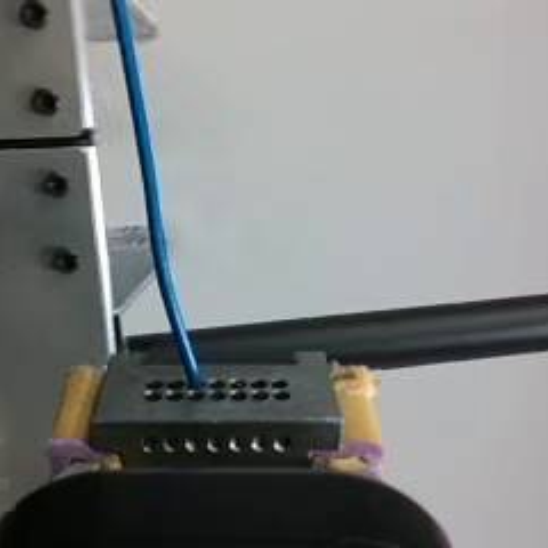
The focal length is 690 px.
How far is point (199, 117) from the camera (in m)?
0.32
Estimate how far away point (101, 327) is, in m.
0.28
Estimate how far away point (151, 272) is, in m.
0.30
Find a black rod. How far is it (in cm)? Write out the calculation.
Pixel: (391, 339)
Edge pixels: (441, 304), (447, 361)
Size in the image = √((447 - 441)² + (361 - 304)²) = 57 px
Actual size ≈ 2.9 cm
Depth = focal length · actual size / size in the image = 690 · 2.9 / 57 = 35.1 cm
